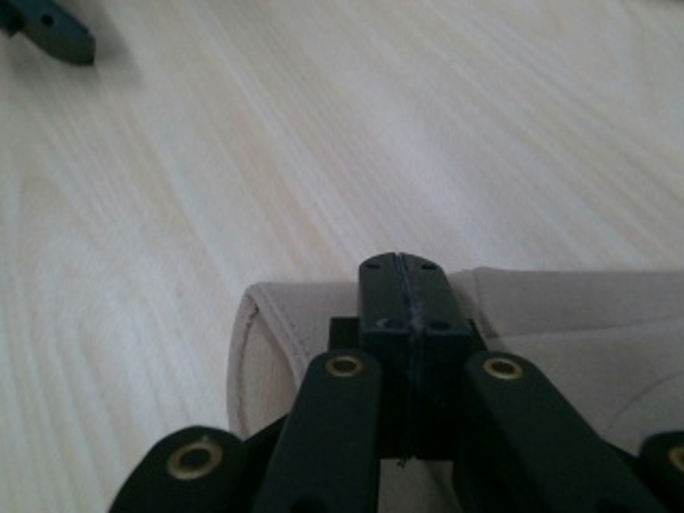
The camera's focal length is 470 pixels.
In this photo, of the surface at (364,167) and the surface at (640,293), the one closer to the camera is the surface at (640,293).
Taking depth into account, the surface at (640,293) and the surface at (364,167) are 7.6 centimetres apart.
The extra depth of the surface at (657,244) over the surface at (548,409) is 5.7 centimetres.
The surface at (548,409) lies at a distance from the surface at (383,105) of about 10.6 centimetres.
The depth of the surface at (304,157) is 13.8 centimetres.
